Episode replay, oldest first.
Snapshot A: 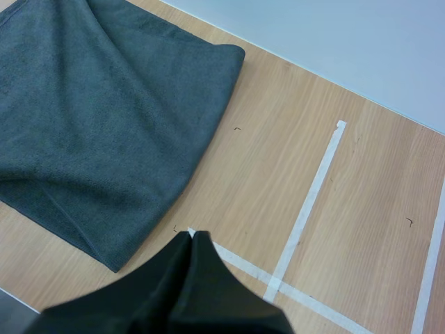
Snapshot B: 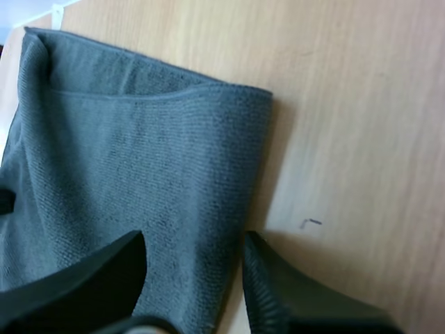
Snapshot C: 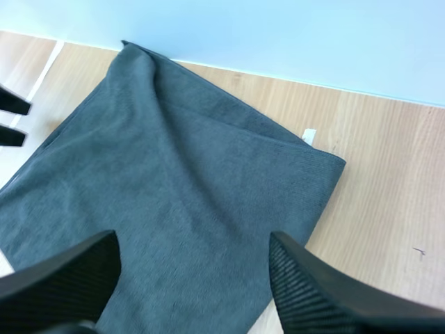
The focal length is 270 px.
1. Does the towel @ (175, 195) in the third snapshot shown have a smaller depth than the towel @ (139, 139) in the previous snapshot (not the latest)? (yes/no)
No.
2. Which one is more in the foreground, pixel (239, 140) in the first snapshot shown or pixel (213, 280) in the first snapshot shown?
Pixel (213, 280) in the first snapshot shown.
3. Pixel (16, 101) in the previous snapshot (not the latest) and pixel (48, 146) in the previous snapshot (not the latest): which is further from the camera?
Pixel (16, 101) in the previous snapshot (not the latest).
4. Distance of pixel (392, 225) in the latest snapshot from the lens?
0.258 m.
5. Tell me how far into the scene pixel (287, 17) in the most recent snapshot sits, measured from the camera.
0.245 m.
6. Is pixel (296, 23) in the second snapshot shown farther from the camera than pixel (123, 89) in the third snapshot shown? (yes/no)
No.
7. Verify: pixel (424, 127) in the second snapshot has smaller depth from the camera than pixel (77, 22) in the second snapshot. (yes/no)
Yes.
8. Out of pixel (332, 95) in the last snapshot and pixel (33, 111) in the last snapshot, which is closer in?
Pixel (332, 95) in the last snapshot.
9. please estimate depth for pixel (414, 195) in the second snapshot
0.084 m.
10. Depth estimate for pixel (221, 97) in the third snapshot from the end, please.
0.377 m.
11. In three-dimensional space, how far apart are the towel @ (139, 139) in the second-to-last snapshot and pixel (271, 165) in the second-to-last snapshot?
0.084 m.
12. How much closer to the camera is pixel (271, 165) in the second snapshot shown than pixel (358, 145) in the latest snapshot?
0.173 m.
